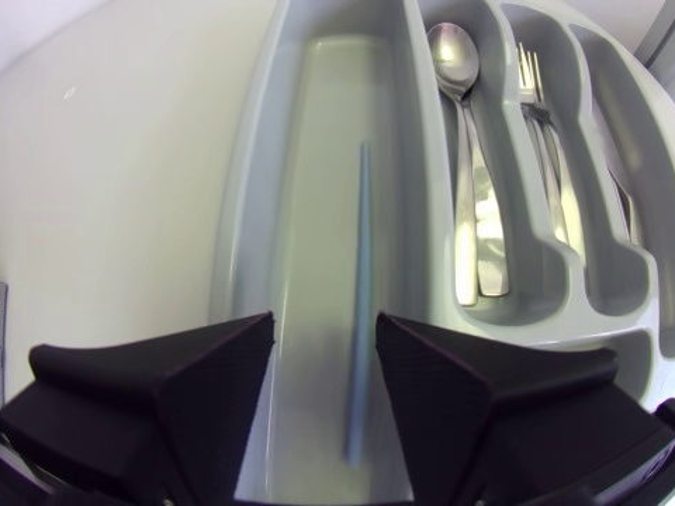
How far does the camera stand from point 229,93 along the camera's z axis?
0.686 feet

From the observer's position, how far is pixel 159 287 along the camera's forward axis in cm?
16.8

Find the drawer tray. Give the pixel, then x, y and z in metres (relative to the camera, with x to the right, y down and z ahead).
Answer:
(312,167), at (-0.014, -0.050, 0.183)

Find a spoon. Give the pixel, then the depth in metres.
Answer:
(450, 56), 0.182 metres

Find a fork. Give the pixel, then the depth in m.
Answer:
(532, 85), 0.186 m

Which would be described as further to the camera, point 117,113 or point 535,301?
point 117,113

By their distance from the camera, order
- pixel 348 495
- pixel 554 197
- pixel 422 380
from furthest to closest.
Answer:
pixel 554 197
pixel 348 495
pixel 422 380

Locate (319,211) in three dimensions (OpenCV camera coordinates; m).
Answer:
(-0.010, -0.023, 0.174)

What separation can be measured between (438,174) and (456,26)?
15.7 cm

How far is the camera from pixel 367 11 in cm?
18.6

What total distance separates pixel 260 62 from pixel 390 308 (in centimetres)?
14.3

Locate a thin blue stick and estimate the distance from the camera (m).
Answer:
[364,281], 0.162 m

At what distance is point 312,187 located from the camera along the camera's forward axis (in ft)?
0.59

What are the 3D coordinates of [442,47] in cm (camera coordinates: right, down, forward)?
(7.5, -14.3, 18.2)

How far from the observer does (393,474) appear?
123 mm

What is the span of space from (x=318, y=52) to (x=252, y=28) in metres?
0.09

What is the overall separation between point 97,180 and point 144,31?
220 millimetres

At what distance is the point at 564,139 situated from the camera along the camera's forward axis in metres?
0.17

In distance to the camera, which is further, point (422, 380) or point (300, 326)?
point (300, 326)

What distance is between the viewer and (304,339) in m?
0.15

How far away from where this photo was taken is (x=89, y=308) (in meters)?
0.17
